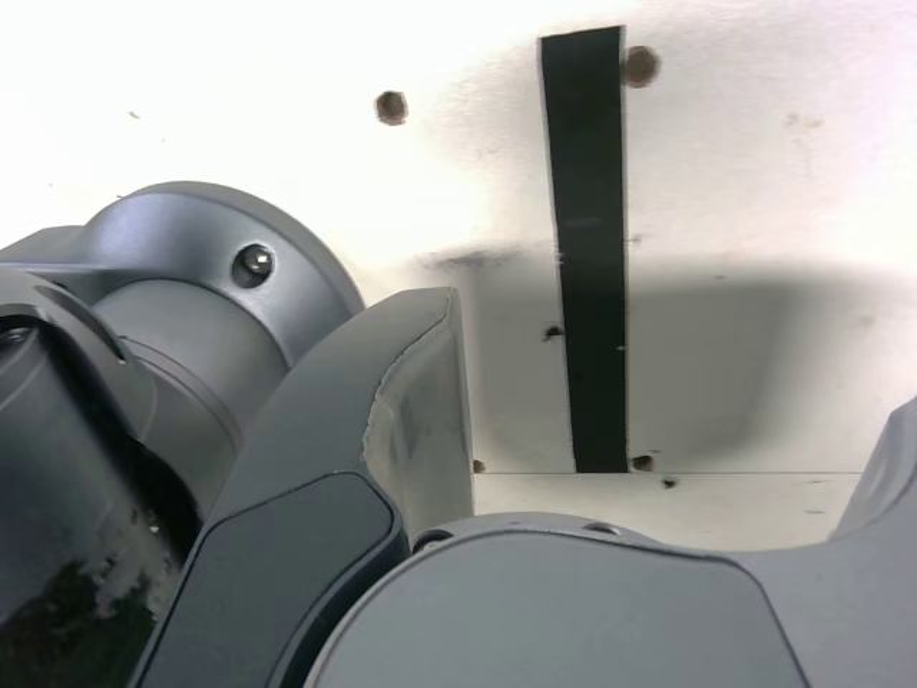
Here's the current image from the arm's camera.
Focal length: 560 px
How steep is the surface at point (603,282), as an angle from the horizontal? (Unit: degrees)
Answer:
0
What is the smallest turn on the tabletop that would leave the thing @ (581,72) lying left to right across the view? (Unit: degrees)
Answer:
80
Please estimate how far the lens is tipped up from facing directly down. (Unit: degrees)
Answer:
35
